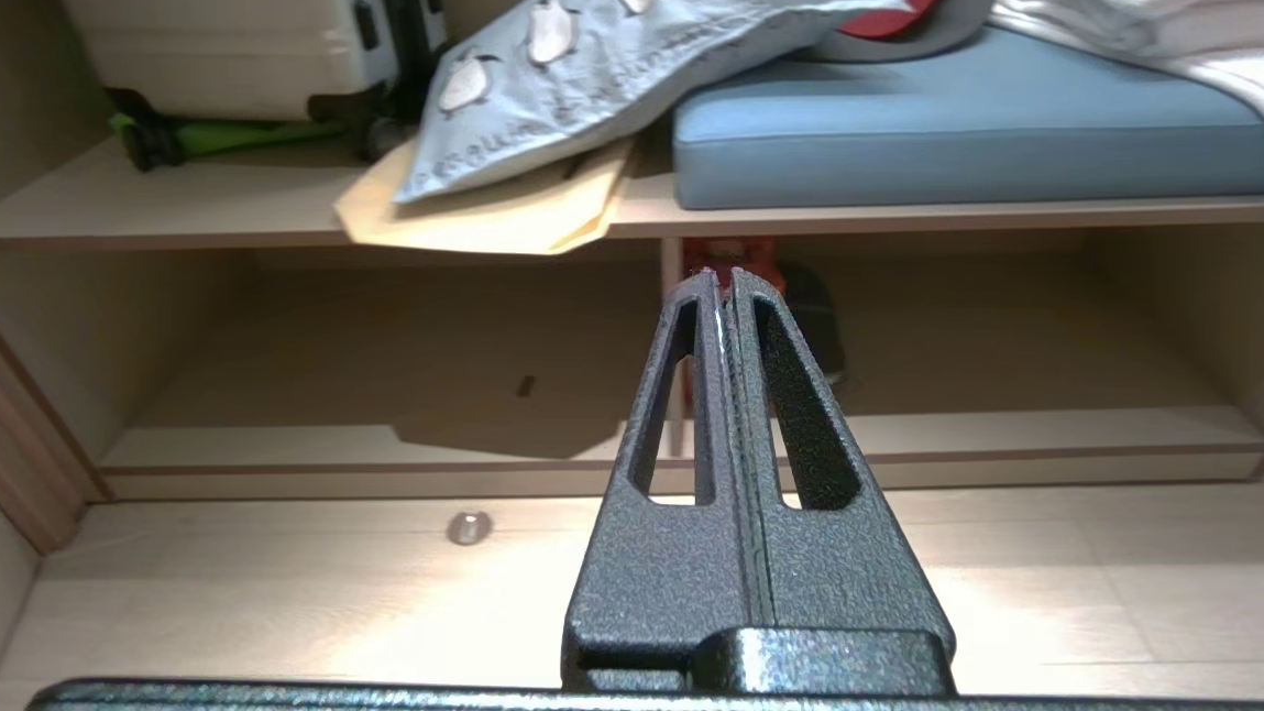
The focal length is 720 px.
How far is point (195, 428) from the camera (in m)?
1.008
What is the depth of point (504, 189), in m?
0.786
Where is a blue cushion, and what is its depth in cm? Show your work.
Position in the image: (1011, 120)
Opposite edges: (676, 124), (1250, 108)
Apparent size = √((1250 − 676)² + (124 − 108)²) = 574 px
Actual size ≈ 57.8 cm
Depth = focal length × actual size ÷ apparent size = 720 × 57.8 ÷ 574 = 72.5 cm
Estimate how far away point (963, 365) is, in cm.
106.2
